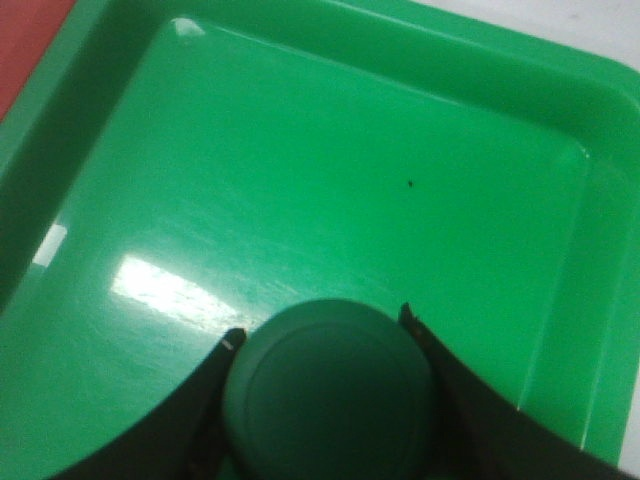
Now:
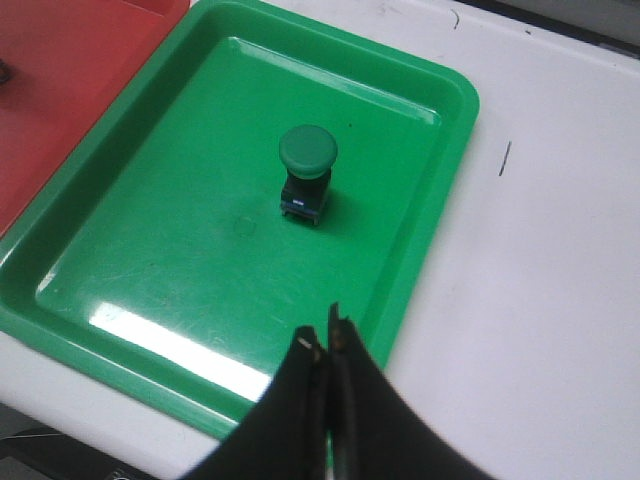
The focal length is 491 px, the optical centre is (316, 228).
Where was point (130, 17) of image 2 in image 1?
out of view
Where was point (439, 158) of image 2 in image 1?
[604, 270]
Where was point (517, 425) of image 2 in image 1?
out of view
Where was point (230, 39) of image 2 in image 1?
[178, 23]
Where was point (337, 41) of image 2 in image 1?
[376, 18]
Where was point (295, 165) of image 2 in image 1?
hidden
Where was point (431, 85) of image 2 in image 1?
[572, 95]
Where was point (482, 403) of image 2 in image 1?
out of view
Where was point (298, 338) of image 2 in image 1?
on the gripper
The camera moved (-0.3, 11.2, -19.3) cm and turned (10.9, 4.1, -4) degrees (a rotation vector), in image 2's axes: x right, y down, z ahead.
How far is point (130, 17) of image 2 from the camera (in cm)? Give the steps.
In image 1: out of view, so can't triangulate
Depth by eye ≈ 45.4 cm
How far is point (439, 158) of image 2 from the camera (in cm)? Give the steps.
In image 1: (604, 270)
Lens distortion: small
Corrected for the turn = (604, 270) rotated by (-10.9, -4.1, 4) degrees = (562, 382)
Shift in y = 382 - 158 = 224 px
Pixels from centre = 382 - 228 = 154 px
Depth = (focal length * move down - pixels from centre * move ahead) / shift = (491 * 11.2 - 154 * (-19.3)) / 224 = (5499.2 - (-2972.2)) / 224 = 8471.4 / 224 = 37.8 cm
